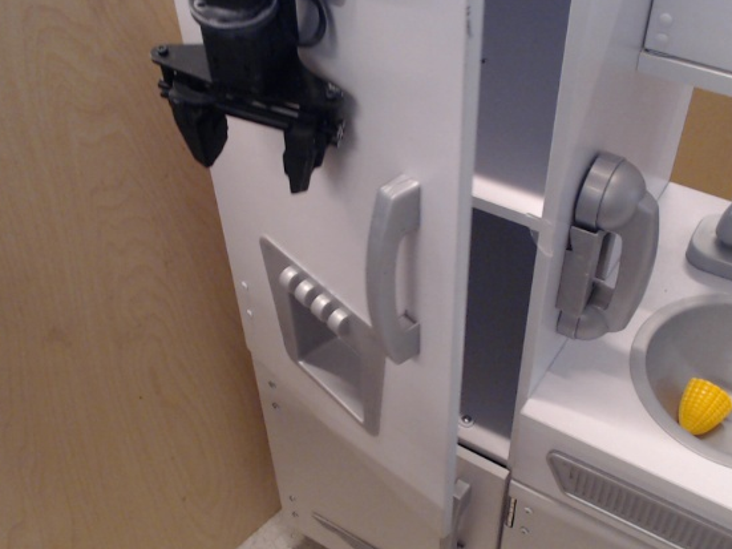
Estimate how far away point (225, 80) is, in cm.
39.7
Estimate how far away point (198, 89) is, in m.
0.42
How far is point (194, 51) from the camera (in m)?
0.41
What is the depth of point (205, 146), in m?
0.45
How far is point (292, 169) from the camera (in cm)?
43.1
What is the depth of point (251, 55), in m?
0.38
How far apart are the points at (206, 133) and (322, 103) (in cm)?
8.1
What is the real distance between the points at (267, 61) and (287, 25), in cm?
2.5
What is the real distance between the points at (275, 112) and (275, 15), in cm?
5.9
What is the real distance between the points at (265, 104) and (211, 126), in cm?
4.2
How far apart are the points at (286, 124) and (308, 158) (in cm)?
2.1
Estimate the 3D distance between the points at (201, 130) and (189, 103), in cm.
1.9
